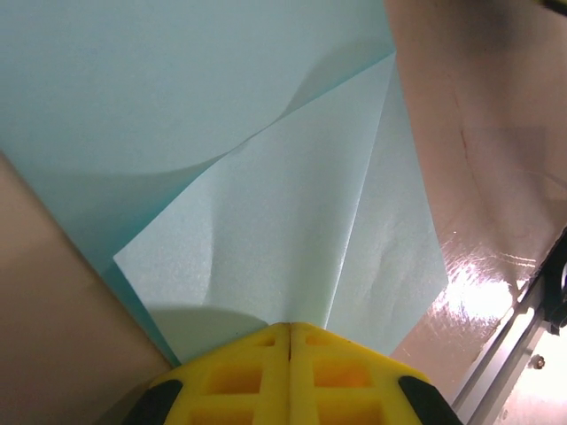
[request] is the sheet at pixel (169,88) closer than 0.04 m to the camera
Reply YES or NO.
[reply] NO
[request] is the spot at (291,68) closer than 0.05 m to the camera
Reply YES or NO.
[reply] NO
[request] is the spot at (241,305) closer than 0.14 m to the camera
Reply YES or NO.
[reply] YES
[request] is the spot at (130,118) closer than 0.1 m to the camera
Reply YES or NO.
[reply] YES
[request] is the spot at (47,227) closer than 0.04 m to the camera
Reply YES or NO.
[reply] NO
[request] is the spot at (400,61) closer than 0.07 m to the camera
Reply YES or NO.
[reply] NO
